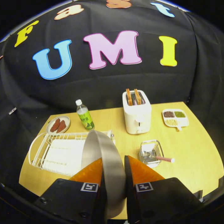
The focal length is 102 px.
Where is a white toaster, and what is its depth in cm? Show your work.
Location: (137, 113)
Endpoints: (123, 112), (151, 109)
Span in pixels = sqrt((151 - 123)^2 + (112 - 109)^2) = 28 px
Real span ≈ 11.6 cm
Distance = focal length * real span / span in pixels = 102 * 11.6 / 28 = 42.3 cm
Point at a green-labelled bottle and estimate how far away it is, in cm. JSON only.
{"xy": [85, 115], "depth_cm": 47.5}
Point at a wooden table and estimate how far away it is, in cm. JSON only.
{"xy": [193, 146], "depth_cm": 35.8}
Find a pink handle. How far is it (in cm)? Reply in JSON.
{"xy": [165, 159], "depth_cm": 26.6}
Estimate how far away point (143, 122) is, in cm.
42.8
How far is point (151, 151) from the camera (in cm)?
37.8
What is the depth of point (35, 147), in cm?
46.0
